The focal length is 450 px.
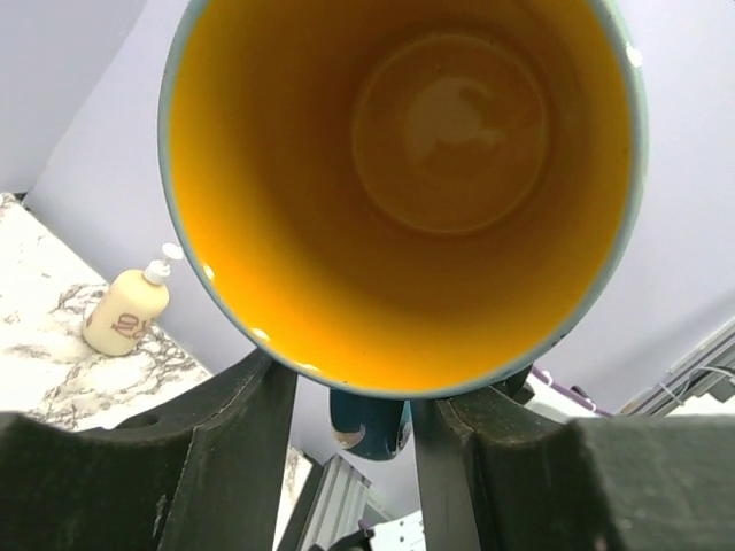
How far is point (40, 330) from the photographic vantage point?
1.998ft

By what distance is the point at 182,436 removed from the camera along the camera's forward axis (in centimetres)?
6.1

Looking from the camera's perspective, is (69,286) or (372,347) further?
(69,286)

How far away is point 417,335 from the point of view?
10.8cm

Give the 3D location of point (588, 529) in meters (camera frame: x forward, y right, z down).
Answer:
(0.031, 0.015, 0.017)

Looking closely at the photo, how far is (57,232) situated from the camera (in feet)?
2.718

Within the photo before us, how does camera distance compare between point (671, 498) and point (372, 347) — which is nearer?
point (671, 498)

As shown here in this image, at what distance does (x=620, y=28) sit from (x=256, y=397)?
88 millimetres

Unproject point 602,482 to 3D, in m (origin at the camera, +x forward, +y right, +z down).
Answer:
(0.031, 0.016, 0.014)

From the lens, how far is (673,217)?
2.211 ft

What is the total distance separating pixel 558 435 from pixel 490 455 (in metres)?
0.010

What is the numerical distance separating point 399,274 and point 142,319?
1.986 ft

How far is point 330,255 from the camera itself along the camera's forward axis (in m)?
0.133

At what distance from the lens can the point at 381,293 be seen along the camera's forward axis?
0.418 ft

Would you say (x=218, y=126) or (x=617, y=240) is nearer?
(x=617, y=240)

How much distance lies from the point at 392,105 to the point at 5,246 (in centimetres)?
76.0

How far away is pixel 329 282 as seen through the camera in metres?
0.124

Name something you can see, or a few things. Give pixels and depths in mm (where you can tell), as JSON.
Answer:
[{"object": "mug", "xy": [403, 195], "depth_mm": 167}, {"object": "teal handle", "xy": [368, 426]}]
